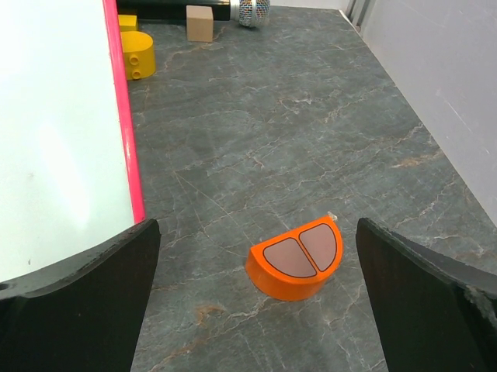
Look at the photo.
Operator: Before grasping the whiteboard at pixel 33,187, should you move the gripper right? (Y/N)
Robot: N
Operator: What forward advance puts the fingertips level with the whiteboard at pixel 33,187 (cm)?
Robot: Around 2.2 cm to go.
